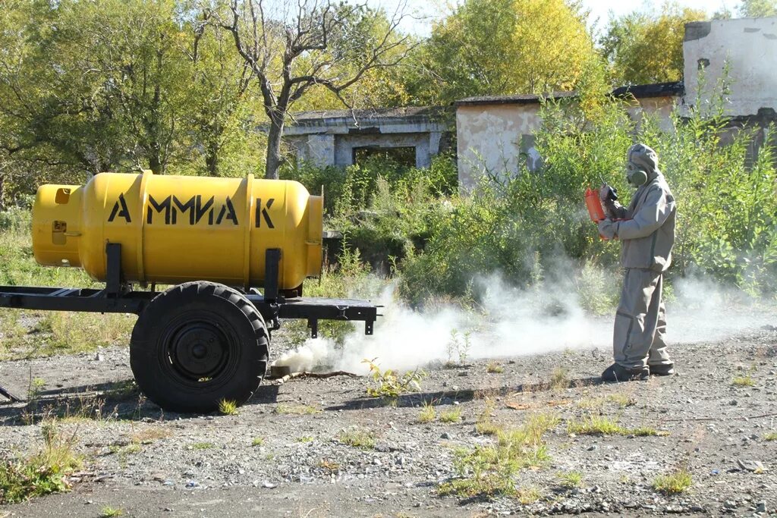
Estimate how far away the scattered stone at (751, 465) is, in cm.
543.0
